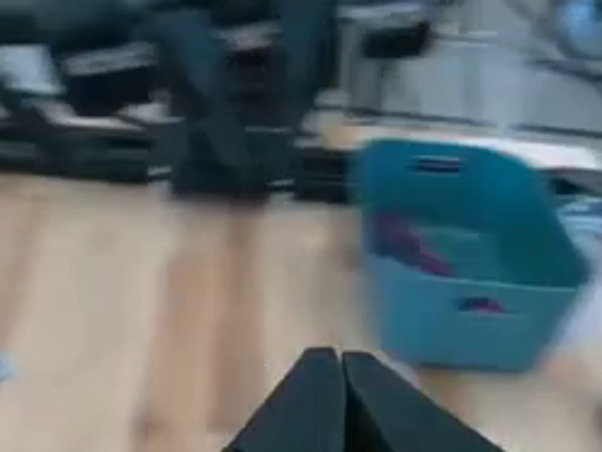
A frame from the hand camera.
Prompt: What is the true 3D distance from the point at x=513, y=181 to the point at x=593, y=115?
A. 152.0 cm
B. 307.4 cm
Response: B

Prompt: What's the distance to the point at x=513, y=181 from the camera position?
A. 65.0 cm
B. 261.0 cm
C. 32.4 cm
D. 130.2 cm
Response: A

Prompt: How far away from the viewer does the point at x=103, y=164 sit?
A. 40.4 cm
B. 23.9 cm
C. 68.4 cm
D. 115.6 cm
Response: C

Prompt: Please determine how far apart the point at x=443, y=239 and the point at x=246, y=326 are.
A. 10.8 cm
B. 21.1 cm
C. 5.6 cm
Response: B

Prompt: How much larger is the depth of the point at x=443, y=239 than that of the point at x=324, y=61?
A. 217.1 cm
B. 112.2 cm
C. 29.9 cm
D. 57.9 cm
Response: C

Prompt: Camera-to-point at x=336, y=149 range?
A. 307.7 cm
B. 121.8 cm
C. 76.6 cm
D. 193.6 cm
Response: C

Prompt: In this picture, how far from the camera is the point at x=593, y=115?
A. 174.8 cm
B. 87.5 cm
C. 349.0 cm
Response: C

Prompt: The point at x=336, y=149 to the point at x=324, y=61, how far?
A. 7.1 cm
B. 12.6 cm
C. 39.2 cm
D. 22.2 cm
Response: C

